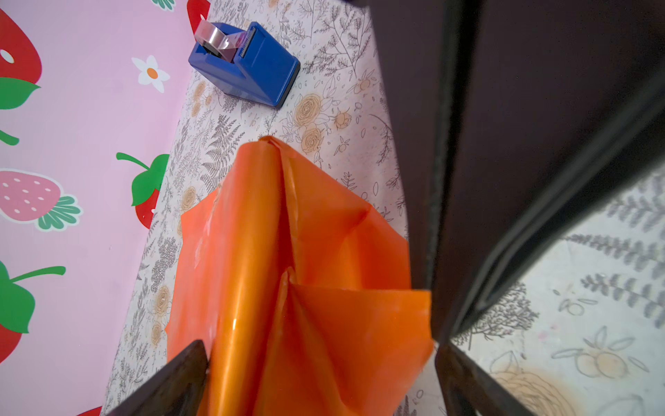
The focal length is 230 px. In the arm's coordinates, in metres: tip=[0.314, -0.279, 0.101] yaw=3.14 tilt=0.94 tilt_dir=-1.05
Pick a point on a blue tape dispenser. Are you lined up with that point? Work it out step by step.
Blue tape dispenser: at (243, 61)
Spot straight below the gripper: (394, 325)
Error right in the picture: about -0.115 m
Error up in the picture: about 0.237 m
Picture right, in the arm's axes = (cos(yaw), sin(yaw)) = (cos(3.14), sin(3.14)) = (-1.000, 0.002)
Picture up, in the arm's axes = (-sin(yaw), cos(yaw)) = (-0.002, -1.000)
Move = error right * picture right + error up * picture up = -0.115 * (-1.000, 0.002) + 0.237 * (-0.002, -1.000) = (0.115, -0.237) m
Goal = tip + move = (0.314, -0.279) + (0.115, -0.237) = (0.429, -0.516) m
Distance to move = sqrt(0.115^2 + (-0.237)^2) = 0.263 m
Lined up (within 0.02 m)? 0.263 >= 0.02, so no
